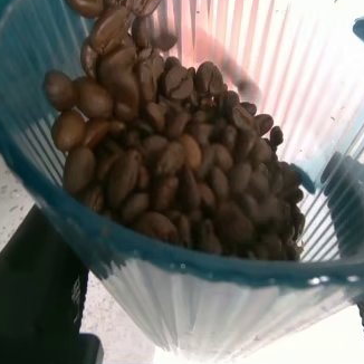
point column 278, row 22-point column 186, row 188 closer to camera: Point column 186, row 188.
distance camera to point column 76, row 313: 9 cm.
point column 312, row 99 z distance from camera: 13 cm.
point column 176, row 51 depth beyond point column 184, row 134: 2 cm.
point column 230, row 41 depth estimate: 13 cm.
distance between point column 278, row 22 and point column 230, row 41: 2 cm.
